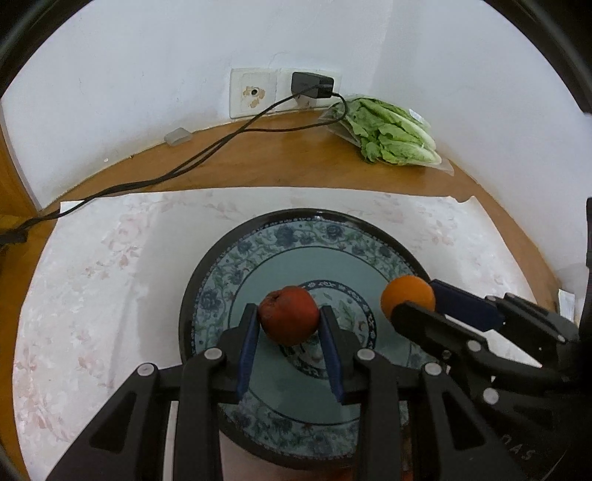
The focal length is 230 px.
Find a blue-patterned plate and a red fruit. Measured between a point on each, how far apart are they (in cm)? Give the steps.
Blue-patterned plate: at (288, 420), depth ≈ 9.8 cm
Red fruit: at (288, 313), depth ≈ 10.5 cm
Gap in the image plane ≈ 6.1 cm
Depth gap = 10.5 - 9.8 = 0.7 cm
Distance = √(gap in the image plane² + depth gap²) = √(6.1² + 0.7²) = 6.1 cm
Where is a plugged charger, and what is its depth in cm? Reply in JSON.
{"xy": [321, 86], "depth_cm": 28.5}
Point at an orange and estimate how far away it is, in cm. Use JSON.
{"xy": [407, 288], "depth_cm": 11.5}
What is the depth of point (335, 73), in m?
0.365
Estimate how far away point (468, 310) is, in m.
0.103
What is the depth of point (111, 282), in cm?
13.3
